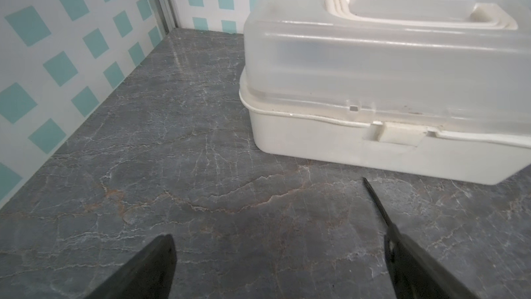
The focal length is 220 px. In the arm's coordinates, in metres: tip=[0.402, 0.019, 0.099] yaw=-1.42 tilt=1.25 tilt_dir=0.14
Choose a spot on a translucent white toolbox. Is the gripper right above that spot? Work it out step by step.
Translucent white toolbox: pixel (430, 74)
Where the gripper would land: (276, 295)
Offset right in the image ≈ 0.100 m
Offset up in the image ≈ 0.094 m
Image right, in the arm's axes = (cos(yaw), sin(yaw)) = (cos(-1.42), sin(-1.42)) = (0.150, -0.989)
Image up, in the arm's axes = (-sin(yaw), cos(yaw)) = (0.989, 0.150)
Move = offset right * image right + offset up * image up = 0.100 * (0.150, -0.989) + 0.094 * (0.989, 0.150) = (0.108, -0.085) m
New position = tip + move = (0.402, 0.019) + (0.108, -0.085) = (0.510, -0.066) m
Length of the move = sqrt(0.108^2 + (-0.085)^2) = 0.137 m
Lined up (within 0.02 m)? 0.137 >= 0.02, so no
